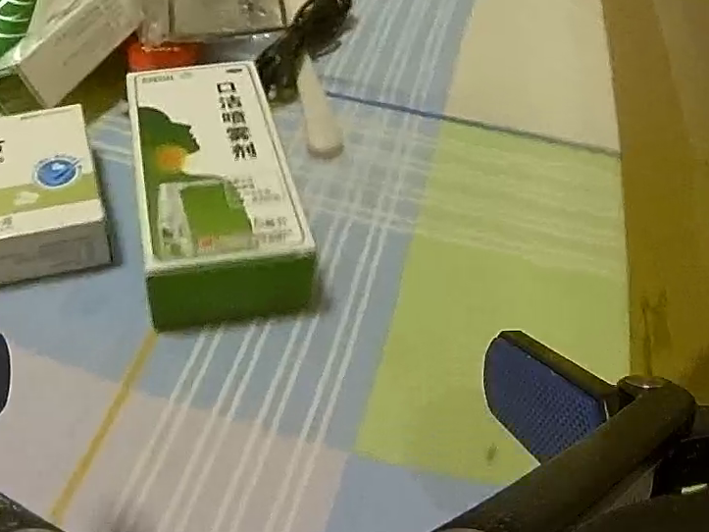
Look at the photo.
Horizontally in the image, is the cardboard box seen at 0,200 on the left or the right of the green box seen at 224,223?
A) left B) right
A

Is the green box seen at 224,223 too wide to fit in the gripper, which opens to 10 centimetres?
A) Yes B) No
B

